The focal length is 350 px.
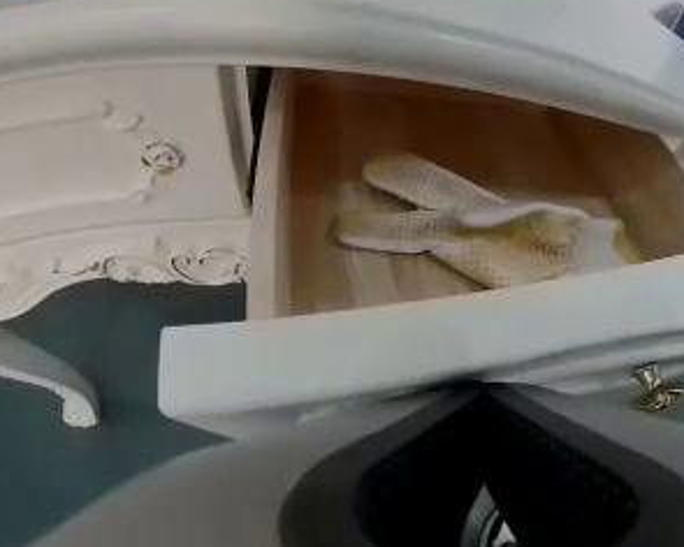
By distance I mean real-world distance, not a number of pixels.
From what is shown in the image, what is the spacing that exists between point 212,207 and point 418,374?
0.632 feet

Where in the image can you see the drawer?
(474,327)

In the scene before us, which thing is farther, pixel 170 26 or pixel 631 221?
pixel 631 221

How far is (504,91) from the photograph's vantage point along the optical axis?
0.479ft

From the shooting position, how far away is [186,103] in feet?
0.571

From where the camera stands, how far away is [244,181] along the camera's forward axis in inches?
9.10

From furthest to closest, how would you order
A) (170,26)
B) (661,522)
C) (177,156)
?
(177,156) → (170,26) → (661,522)

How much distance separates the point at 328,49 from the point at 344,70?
15mm

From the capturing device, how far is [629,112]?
0.474 ft

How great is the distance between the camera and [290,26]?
125 mm

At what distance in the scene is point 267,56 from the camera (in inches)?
5.44

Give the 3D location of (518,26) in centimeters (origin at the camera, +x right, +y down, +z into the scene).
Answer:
(8.0, -12.5, 13.4)

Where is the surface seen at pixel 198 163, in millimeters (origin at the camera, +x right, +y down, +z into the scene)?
(-87, -61, 210)

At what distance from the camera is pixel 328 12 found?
0.123 m

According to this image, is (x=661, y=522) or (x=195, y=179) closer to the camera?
(x=661, y=522)

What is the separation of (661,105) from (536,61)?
3.96 inches

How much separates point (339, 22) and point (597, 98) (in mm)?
141

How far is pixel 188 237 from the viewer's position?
0.267m
